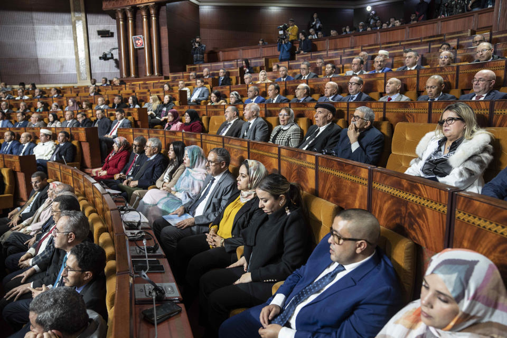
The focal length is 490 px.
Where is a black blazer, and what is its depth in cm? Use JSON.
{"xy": [276, 244], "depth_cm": 260.8}
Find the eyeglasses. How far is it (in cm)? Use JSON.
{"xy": [341, 239], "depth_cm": 207.0}
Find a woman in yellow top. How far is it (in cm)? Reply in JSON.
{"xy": [222, 230], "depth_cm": 329.3}
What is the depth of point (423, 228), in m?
2.141
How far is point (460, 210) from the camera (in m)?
1.987
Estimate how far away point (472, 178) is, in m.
2.578
